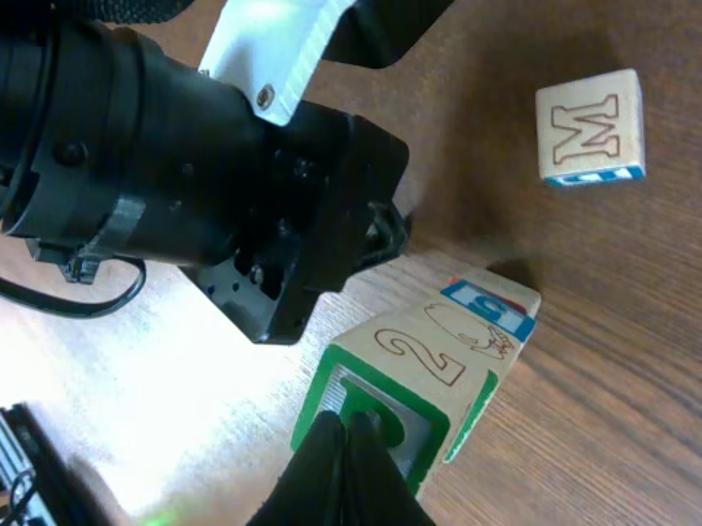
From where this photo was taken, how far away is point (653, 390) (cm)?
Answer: About 17.2 cm
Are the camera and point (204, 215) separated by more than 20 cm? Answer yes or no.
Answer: No
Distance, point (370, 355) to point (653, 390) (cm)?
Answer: About 12.5 cm
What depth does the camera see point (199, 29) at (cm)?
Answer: About 30.7 cm
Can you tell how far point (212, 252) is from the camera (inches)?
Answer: About 5.4 in
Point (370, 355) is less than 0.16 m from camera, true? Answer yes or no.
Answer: Yes
